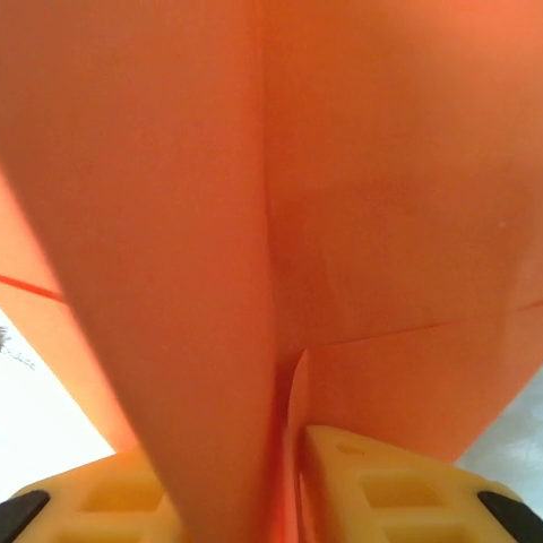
Lateral offset, tool tip to the paper seen at (398,205)? Tell me briefly.
Should be 1.0 inches to the right.
Project the fingertip-to-paper seen at (398,205) vector onto the approach axis: how long is it? Tell me briefly.
Looks like 0.4 inches.
In the wrist camera image, does the gripper need to move up or down to point straight at the paper seen at (398,205)? Tell me briefly.
In the picture, up.
